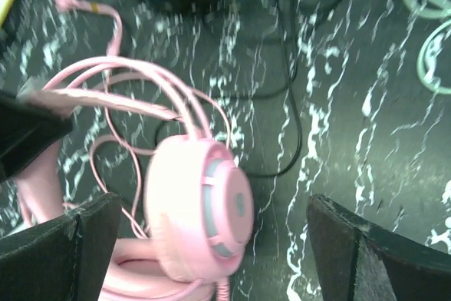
On which side, left or right, of the fingers is the ear cup @ (136, 279)?
Answer:
left
